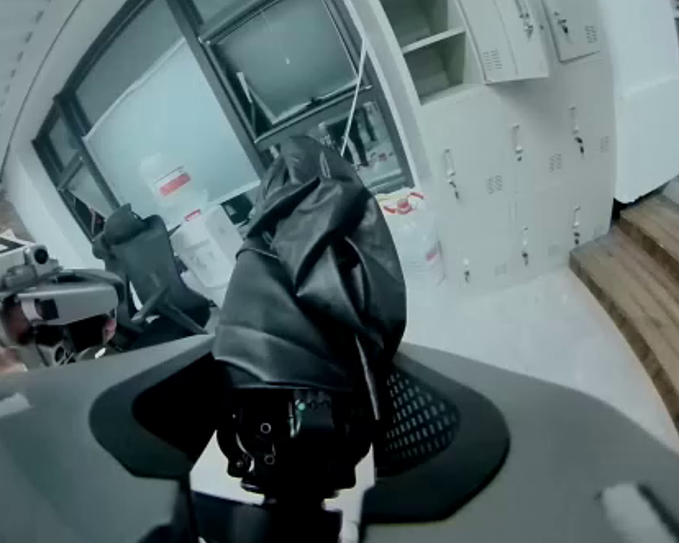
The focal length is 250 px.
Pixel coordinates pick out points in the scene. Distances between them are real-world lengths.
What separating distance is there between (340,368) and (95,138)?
9.667 ft

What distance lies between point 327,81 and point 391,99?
614 mm

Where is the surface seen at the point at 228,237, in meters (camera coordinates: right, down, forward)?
(-0.677, -0.198, 1.411)

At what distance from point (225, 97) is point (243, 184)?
658 mm

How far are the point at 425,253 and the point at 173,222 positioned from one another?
143.0 centimetres

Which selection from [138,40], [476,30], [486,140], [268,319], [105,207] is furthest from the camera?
[105,207]

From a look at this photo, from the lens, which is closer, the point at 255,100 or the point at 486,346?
the point at 486,346

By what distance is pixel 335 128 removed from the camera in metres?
1.520

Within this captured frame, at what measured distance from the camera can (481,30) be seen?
1.681ft

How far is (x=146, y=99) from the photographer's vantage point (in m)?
1.277

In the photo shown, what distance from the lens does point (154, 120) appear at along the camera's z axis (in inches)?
54.60

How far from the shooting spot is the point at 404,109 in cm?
86.2

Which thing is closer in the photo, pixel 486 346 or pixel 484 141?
pixel 484 141

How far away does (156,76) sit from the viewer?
117.3cm

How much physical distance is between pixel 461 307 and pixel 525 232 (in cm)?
45.6

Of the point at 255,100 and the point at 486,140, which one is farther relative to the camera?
the point at 255,100

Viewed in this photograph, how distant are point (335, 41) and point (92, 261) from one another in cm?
352.0

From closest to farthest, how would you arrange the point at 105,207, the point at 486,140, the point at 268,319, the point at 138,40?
the point at 268,319
the point at 486,140
the point at 138,40
the point at 105,207

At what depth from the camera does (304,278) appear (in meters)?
0.095

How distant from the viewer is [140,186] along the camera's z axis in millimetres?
1750

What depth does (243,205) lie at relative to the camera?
1.942 metres

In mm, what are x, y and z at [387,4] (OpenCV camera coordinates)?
(273, -1153, 718)

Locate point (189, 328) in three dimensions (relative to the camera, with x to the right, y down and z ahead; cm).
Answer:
(-69.3, 29.7, 105.1)
